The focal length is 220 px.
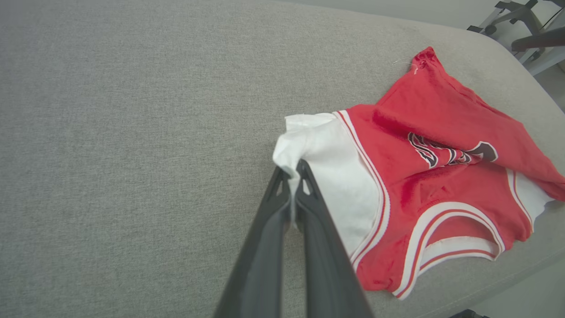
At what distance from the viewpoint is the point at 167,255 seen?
17.0 cm

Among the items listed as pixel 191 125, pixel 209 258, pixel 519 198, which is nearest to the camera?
pixel 209 258

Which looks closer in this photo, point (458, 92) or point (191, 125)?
point (191, 125)

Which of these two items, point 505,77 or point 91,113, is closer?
point 91,113

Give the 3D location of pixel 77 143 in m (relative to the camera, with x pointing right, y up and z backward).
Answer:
(-0.177, 0.013, -0.186)

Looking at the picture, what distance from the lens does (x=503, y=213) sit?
240 mm

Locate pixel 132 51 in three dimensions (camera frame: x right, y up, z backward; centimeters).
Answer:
(-16.7, 12.0, -24.0)

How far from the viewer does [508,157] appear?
25.2 cm

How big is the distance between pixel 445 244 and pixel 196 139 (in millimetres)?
272

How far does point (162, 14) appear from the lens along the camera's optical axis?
10.91 inches

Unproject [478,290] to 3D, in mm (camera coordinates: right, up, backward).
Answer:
(201, -136, -218)

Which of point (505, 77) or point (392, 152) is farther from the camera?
point (505, 77)

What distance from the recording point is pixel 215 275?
17.2cm

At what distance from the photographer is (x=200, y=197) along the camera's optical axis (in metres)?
0.190

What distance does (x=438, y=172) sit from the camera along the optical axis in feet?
0.810

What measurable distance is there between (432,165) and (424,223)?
63 millimetres

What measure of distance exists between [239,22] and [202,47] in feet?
0.249

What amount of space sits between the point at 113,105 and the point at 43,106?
0.199ft

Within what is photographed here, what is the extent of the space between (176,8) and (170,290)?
1.085 feet

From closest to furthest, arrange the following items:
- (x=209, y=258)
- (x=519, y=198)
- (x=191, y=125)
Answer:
(x=209, y=258), (x=191, y=125), (x=519, y=198)

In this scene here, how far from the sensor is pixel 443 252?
0.728ft

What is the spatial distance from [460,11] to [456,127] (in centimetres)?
58.5

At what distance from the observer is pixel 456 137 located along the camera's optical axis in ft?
0.807
